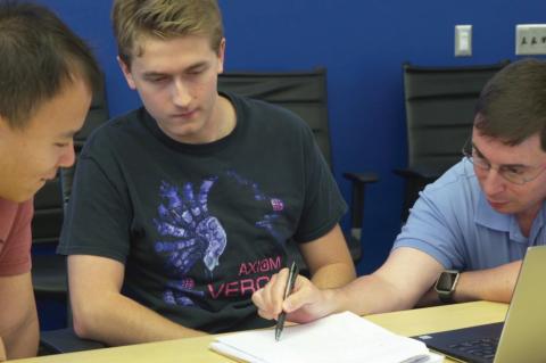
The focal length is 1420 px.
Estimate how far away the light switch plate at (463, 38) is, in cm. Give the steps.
Edges: (463, 24), (463, 56)
Actual size ≈ 11.7 cm
Apparent size = 56 − 24 = 32 px
Distance from the camera = focal length × actual size ÷ apparent size = 1420 × 11.7 ÷ 32 = 519.2 cm
